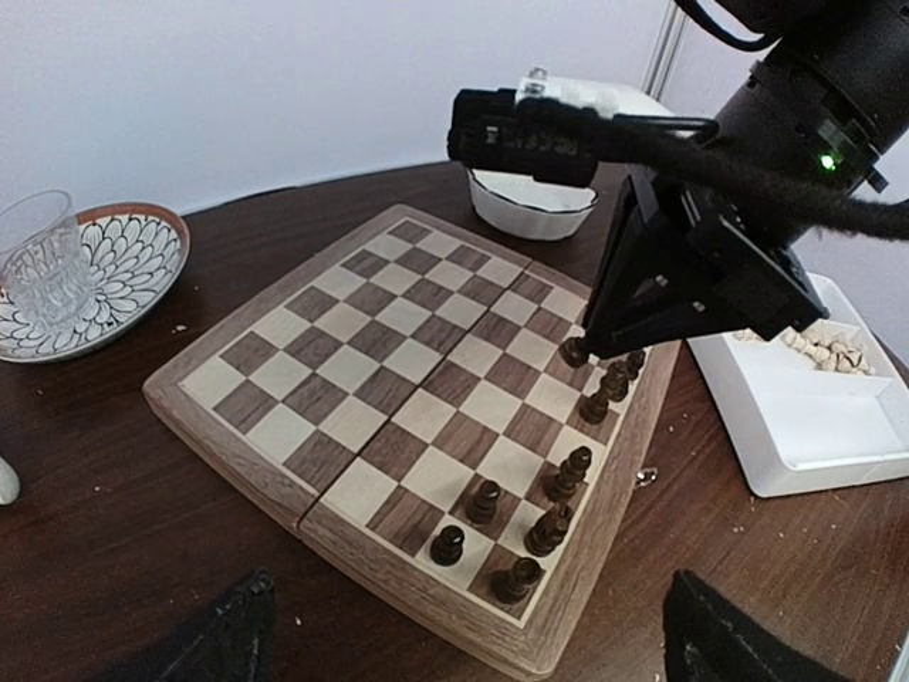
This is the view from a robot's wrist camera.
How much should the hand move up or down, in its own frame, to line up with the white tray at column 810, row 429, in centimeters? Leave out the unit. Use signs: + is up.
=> -12.0
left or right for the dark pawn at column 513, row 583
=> right
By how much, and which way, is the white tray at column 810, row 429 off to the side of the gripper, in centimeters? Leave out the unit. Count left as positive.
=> -30.5
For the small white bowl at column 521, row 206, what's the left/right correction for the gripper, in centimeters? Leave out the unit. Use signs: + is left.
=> -4.6
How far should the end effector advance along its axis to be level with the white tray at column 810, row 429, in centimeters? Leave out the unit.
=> 23.3
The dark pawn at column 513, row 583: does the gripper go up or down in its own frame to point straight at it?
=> down
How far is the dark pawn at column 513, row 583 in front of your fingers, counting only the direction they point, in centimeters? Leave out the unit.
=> 7.6
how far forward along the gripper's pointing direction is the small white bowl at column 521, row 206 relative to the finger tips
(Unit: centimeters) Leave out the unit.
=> 39.4
